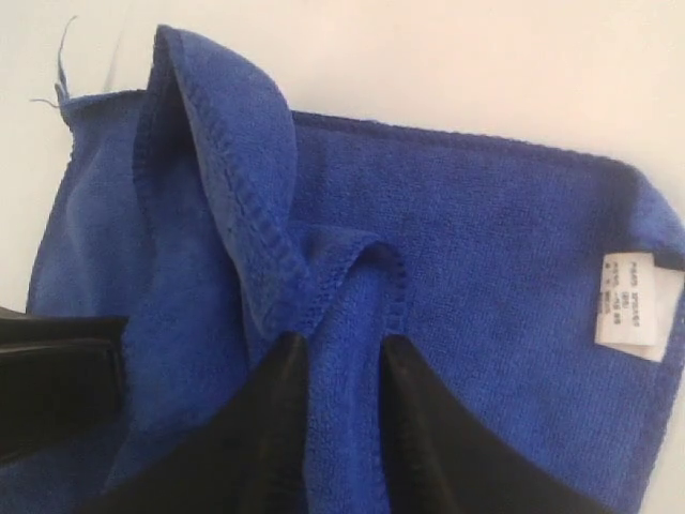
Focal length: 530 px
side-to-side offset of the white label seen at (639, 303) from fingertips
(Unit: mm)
right 84 mm
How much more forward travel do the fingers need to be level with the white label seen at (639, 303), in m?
0.029 m
